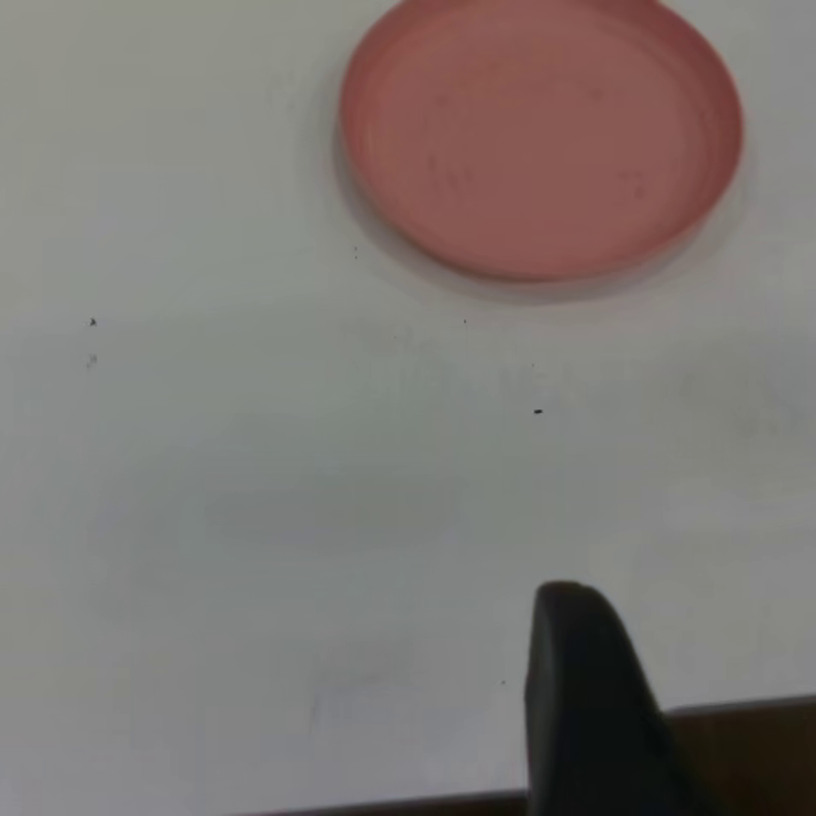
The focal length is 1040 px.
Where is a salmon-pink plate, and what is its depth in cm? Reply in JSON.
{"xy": [539, 138], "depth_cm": 53.7}
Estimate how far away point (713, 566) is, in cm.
43.9
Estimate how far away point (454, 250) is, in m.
0.506
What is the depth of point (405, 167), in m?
0.530
